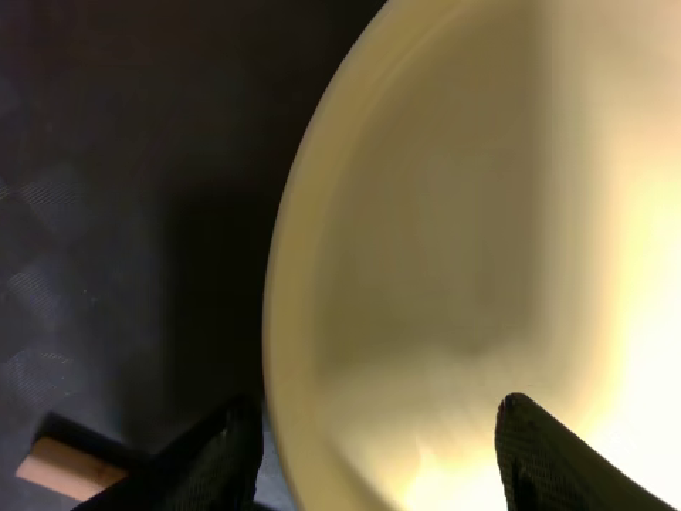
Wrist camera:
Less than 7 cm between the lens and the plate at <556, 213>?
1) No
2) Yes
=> 1)
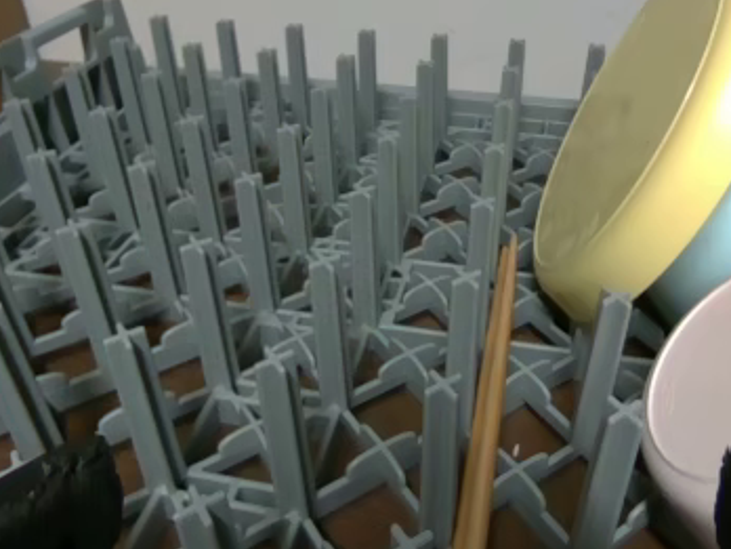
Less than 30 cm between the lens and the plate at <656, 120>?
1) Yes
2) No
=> 1)
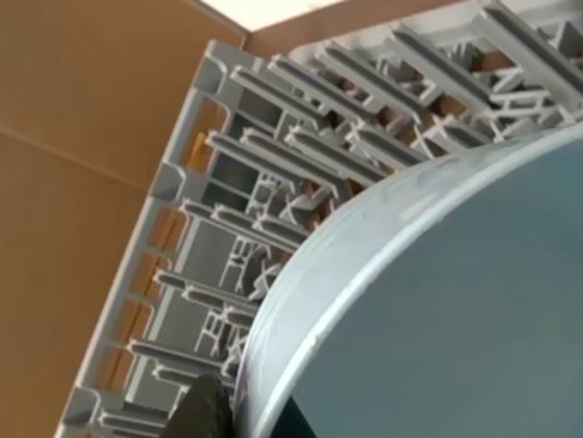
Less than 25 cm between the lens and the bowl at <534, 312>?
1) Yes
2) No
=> 1)
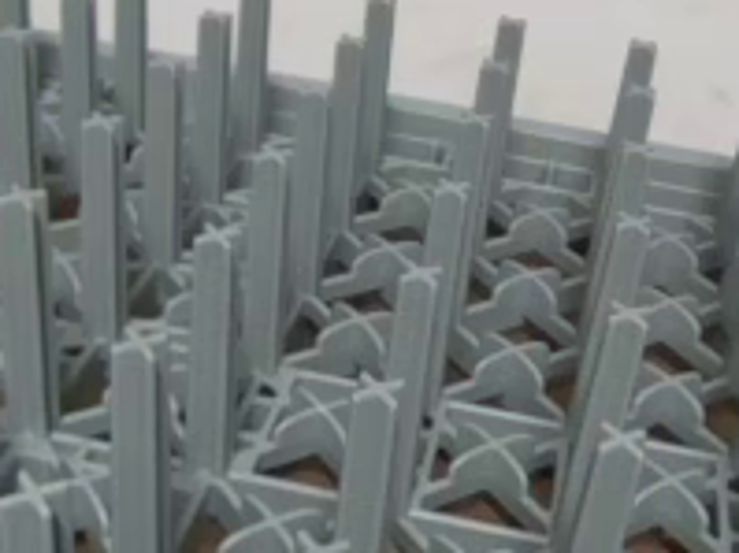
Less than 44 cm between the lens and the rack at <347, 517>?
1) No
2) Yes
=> 2)
